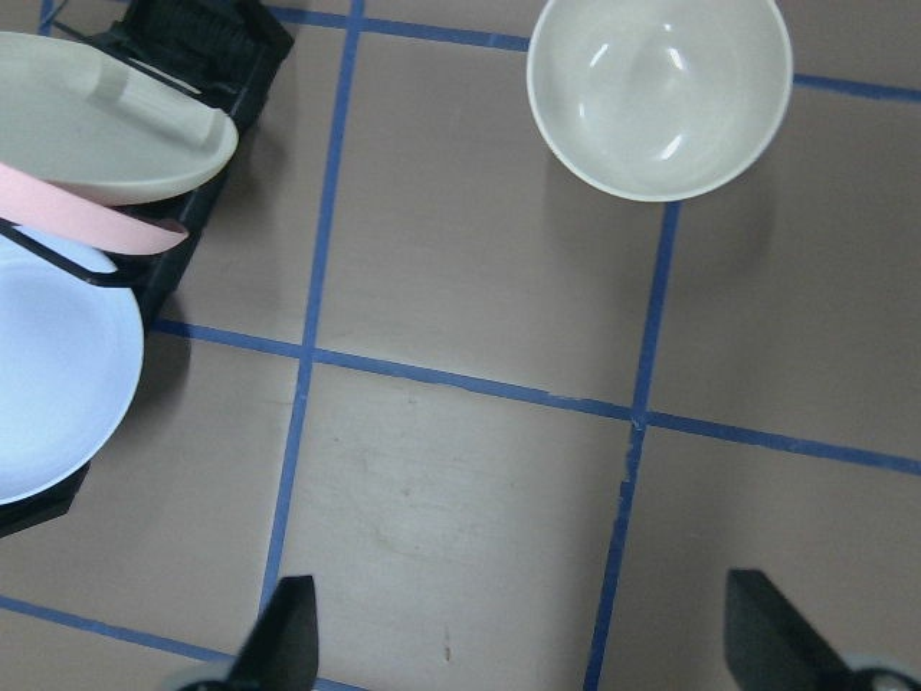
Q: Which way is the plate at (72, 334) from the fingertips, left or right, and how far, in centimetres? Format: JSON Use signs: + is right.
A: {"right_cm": -30.2}
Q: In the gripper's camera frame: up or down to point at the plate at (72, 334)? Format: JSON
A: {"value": "up"}
